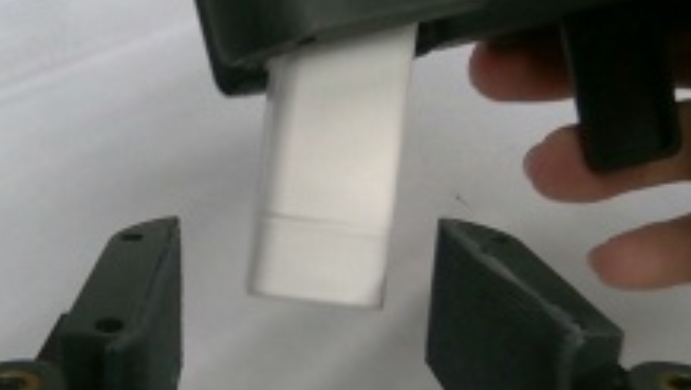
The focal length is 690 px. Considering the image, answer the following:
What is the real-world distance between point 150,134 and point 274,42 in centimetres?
13.3

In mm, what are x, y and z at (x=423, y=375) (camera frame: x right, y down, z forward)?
(22, 51, 194)

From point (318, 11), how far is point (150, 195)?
4.87 inches

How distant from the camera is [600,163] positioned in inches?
5.89

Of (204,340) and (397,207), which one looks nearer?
(204,340)

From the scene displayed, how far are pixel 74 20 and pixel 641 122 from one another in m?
0.175

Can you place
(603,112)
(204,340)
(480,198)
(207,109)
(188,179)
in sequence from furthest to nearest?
(480,198) → (207,109) → (188,179) → (204,340) → (603,112)

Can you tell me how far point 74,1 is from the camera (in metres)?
0.234

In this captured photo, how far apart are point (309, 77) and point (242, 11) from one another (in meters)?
0.013

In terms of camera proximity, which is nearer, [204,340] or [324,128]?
[324,128]

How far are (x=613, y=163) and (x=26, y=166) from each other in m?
0.147

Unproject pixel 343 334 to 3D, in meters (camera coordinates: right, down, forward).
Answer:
(-0.001, 0.039, 0.192)

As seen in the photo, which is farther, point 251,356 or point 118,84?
point 118,84

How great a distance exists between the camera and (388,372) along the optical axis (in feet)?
0.623

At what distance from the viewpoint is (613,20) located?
0.493ft

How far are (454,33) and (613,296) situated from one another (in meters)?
0.143

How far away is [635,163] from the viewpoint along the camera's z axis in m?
0.151

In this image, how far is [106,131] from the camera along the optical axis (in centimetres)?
20.4

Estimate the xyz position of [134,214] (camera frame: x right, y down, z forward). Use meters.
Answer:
(-0.060, 0.005, 0.189)

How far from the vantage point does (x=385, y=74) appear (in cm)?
9.8

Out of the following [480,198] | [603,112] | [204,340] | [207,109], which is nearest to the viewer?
[603,112]

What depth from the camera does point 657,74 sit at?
15.1 cm

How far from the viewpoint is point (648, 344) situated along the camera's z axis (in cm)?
23.9
